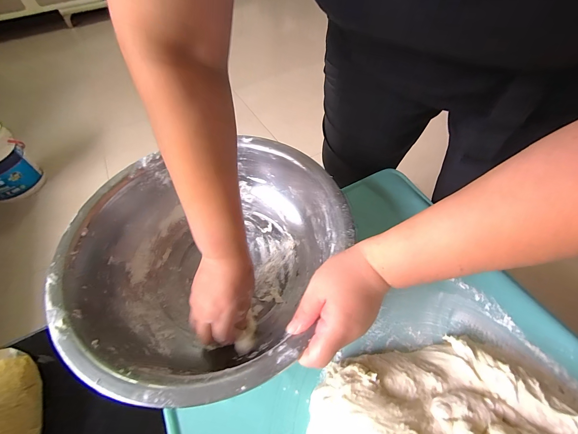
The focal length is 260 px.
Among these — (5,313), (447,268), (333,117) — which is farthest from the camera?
(5,313)

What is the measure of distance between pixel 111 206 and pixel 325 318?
327mm

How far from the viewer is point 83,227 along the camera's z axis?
1.089ft

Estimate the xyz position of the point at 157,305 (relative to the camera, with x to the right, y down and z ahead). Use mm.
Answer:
(-183, 123, 366)

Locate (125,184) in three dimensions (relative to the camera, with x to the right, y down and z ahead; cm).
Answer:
(-23.6, -4.7, 37.8)

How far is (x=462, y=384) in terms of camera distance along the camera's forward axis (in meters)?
0.274

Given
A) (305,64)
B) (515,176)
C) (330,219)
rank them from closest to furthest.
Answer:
1. (515,176)
2. (330,219)
3. (305,64)

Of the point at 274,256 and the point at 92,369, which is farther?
the point at 274,256

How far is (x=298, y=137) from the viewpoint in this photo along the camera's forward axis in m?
0.572

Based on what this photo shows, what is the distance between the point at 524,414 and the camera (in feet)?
0.824

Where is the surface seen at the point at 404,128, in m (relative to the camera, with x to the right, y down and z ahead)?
(0.198, -0.150, 0.447)

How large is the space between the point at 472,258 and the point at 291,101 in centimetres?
47.4

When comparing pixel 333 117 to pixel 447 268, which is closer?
pixel 447 268

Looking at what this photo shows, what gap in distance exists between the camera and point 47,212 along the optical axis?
1231 millimetres

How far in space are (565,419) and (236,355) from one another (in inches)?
12.75

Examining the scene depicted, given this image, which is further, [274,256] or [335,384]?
[274,256]

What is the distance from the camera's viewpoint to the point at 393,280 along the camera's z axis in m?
0.227

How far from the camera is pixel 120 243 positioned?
0.378 meters

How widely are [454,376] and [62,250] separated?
461mm

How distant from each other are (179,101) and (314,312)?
0.732 feet

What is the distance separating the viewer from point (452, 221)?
0.199 m

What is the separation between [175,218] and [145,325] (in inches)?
6.64

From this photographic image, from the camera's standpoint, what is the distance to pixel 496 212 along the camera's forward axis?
0.181 metres
